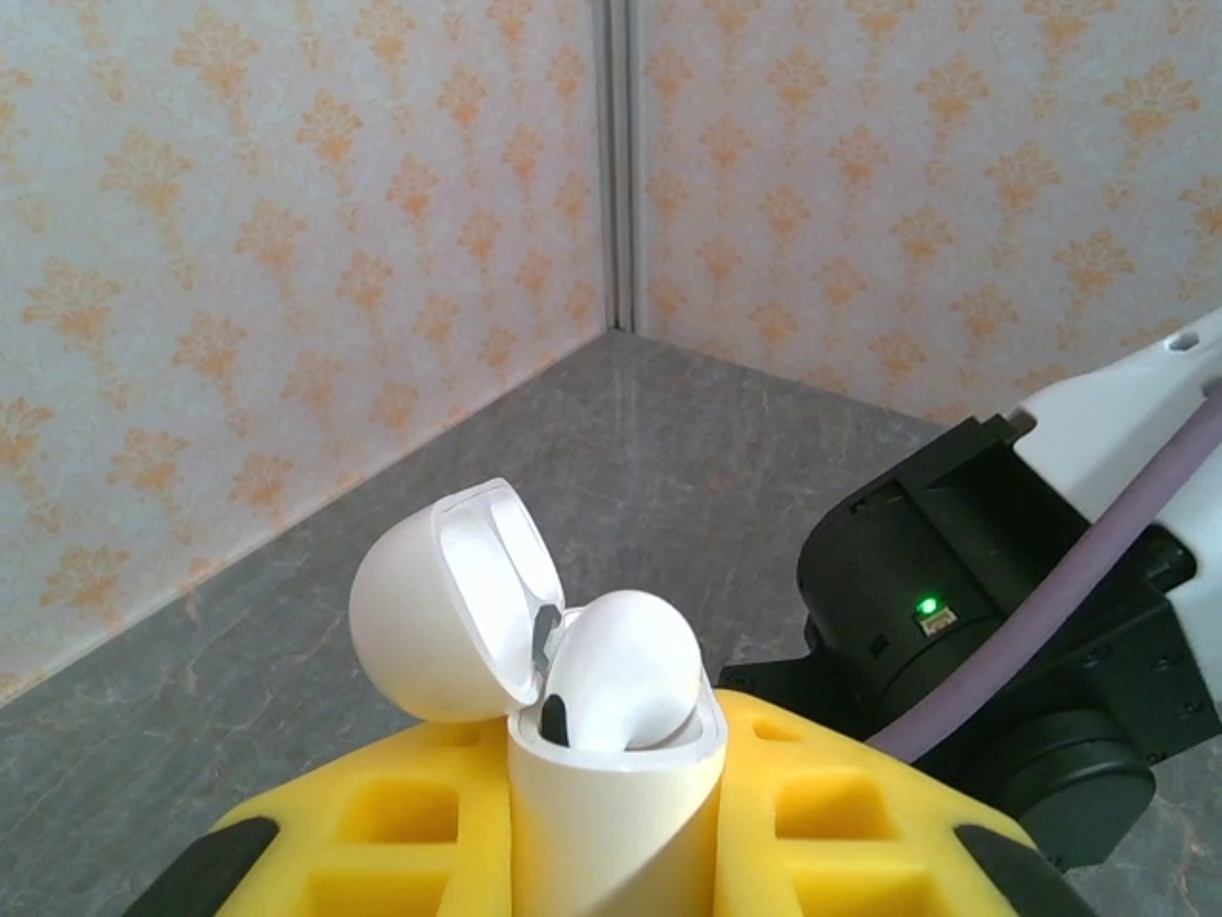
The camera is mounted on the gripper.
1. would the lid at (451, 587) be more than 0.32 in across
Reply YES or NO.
YES
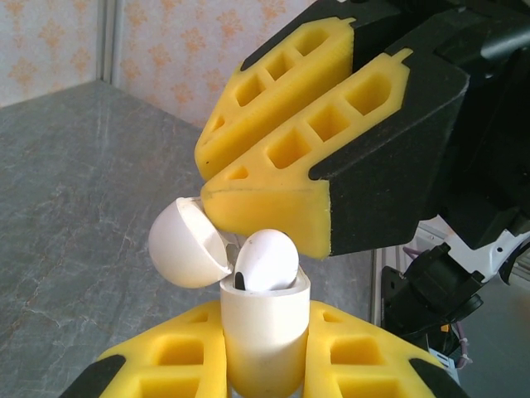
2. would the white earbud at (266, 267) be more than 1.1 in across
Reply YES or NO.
NO
